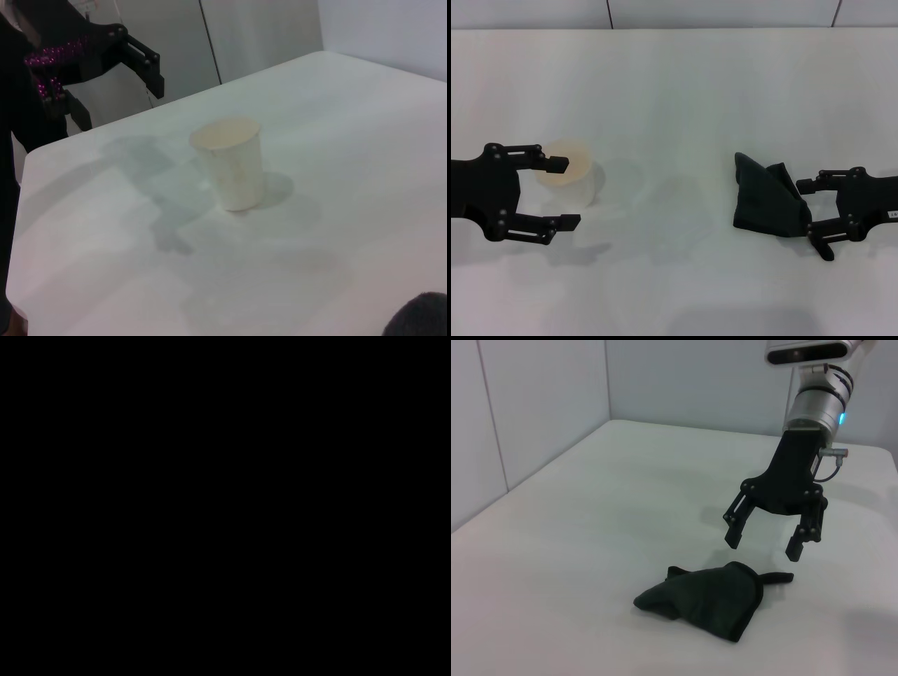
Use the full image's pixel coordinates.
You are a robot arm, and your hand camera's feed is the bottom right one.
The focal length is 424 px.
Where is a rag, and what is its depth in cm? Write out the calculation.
Position in the image: (705, 599)
Edges: (705, 630), (717, 567)
Apparent size = sqrt((717 - 705)**2 + (630 - 567)**2) = 64 px
Physical size ~ 7.2 cm
Depth = focal length * physical size / apparent size = 424 * 7.2 / 64 = 47.7 cm
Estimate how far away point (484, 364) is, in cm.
57.5
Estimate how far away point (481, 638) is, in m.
0.417
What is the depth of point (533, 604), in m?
0.459
